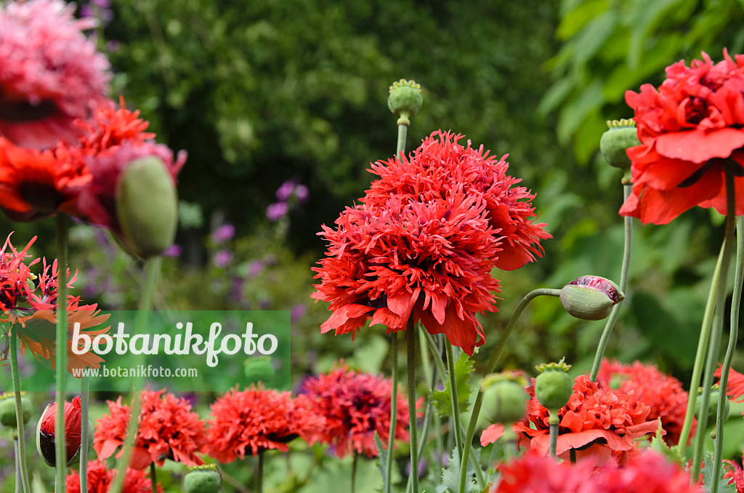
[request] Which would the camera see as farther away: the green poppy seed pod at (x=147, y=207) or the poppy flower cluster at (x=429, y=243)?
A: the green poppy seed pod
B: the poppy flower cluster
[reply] B
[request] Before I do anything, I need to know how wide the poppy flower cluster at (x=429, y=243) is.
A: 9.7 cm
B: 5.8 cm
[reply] A
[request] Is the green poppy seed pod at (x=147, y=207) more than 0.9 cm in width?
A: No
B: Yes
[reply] B
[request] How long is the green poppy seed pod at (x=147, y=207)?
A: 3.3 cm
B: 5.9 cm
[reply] A
